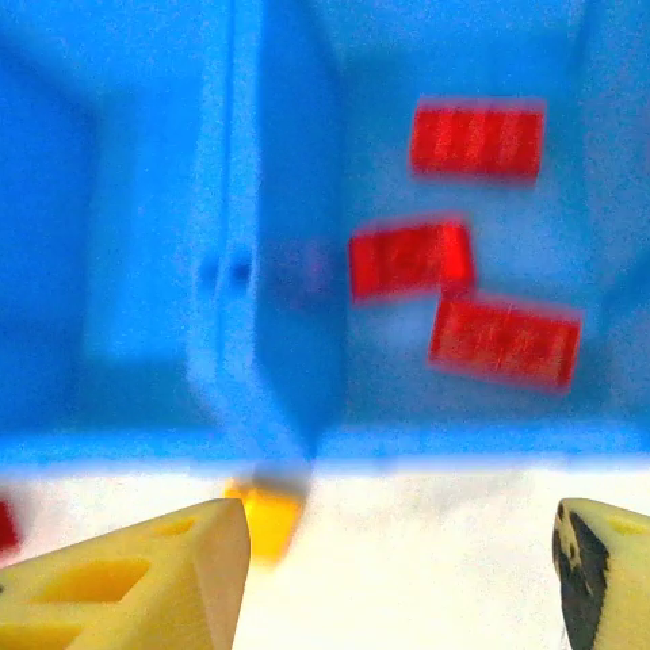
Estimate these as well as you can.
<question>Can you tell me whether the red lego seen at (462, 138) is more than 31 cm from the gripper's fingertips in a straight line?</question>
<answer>no</answer>
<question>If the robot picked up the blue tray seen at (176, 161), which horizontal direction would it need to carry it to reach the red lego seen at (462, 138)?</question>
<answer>right</answer>
